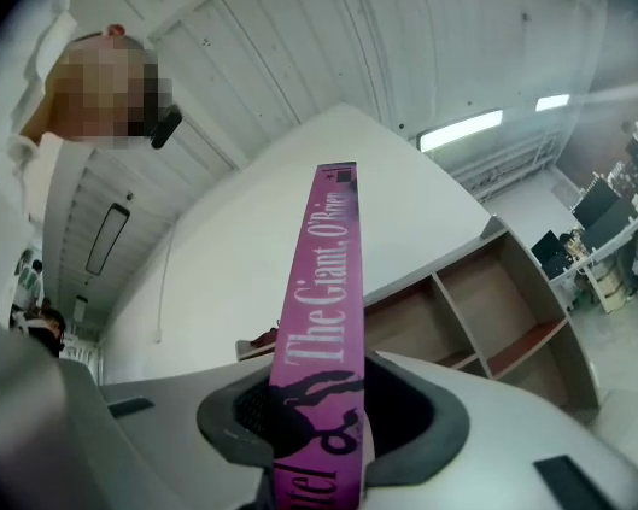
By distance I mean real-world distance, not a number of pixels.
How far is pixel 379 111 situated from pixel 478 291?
1.761 m

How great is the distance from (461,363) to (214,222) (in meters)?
1.459

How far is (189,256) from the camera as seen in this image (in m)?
1.165

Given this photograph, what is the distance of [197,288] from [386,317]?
102.4 centimetres

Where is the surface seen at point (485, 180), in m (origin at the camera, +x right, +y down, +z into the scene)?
(2.996, -1.402, 2.437)

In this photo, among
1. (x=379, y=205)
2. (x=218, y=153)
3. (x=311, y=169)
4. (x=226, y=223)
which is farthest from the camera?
(x=218, y=153)

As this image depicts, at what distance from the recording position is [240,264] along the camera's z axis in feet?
2.859

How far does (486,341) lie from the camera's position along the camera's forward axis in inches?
13.73

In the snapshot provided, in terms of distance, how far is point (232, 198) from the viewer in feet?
4.046

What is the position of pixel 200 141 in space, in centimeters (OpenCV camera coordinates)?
(-97.9, -93.1, 123.4)

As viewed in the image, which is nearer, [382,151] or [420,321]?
[420,321]

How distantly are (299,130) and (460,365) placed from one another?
5.443 feet

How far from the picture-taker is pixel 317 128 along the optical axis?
3.946 feet

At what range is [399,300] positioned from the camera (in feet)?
1.592

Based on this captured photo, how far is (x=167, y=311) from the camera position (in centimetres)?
103.5

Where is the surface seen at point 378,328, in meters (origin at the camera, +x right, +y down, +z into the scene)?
(0.175, 0.220, 0.500)

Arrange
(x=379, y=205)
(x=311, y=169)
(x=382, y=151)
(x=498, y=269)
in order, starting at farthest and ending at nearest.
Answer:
(x=311, y=169) → (x=382, y=151) → (x=379, y=205) → (x=498, y=269)

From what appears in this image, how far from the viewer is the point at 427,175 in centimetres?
64.9

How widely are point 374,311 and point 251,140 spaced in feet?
5.319

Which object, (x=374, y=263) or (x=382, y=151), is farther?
(x=382, y=151)

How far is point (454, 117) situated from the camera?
1489 millimetres

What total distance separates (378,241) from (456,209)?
31.4 centimetres
